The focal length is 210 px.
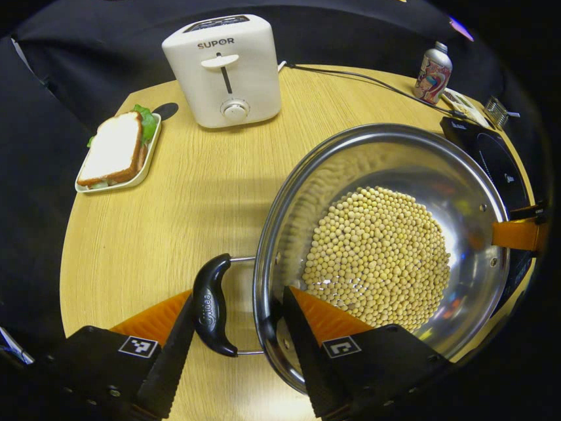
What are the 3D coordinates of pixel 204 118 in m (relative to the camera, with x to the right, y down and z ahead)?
(-0.097, -0.140, 0.240)

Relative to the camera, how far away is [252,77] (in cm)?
19.4

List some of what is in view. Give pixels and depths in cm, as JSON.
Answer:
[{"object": "wood counter", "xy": [170, 214], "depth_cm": 21.1}, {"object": "small tray", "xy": [145, 170], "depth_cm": 22.1}]

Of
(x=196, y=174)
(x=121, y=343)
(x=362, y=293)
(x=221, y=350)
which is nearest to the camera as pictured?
(x=121, y=343)

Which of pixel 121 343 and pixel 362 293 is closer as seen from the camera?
pixel 121 343

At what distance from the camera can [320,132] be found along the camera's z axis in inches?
10.37

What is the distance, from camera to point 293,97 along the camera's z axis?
0.989 feet

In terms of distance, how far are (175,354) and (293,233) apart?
5.02 inches

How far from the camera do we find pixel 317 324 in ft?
0.308

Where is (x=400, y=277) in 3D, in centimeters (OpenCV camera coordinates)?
(12.2, 7.4, 17.4)

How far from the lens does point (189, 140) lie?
0.260 metres

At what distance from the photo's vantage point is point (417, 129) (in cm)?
15.8

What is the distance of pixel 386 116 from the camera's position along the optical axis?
0.940ft

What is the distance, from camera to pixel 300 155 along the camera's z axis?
246mm

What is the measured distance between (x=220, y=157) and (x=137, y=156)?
111mm

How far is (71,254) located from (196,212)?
0.701ft

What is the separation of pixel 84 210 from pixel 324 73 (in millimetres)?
531
